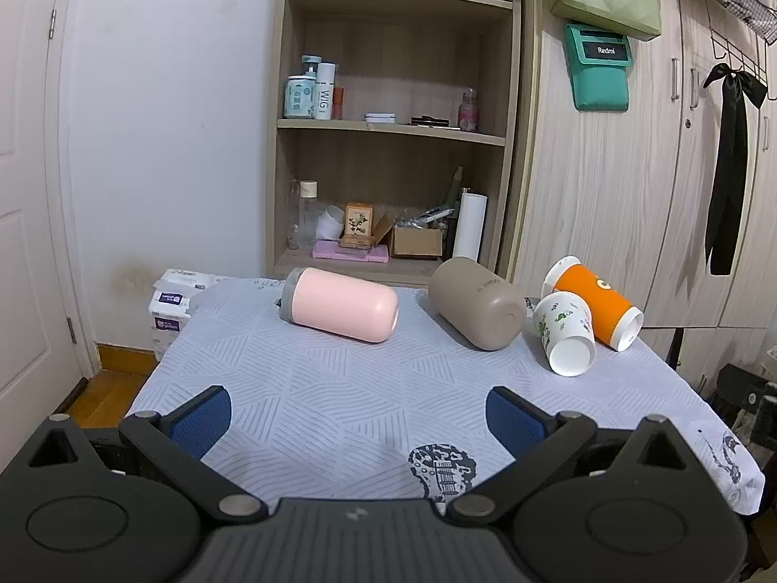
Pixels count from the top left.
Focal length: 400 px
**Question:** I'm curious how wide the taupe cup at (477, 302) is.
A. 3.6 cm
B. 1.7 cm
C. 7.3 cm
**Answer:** C

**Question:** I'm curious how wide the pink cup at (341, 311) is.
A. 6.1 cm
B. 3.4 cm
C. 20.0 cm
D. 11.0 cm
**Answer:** A

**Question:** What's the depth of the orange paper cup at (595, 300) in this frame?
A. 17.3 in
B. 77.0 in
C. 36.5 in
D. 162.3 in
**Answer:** A

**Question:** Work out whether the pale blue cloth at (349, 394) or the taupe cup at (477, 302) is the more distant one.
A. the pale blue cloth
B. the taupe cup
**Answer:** B

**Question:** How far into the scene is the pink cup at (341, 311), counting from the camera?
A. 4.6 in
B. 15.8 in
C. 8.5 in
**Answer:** B

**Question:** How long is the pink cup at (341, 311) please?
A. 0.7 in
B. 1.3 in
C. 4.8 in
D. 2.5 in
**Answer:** C

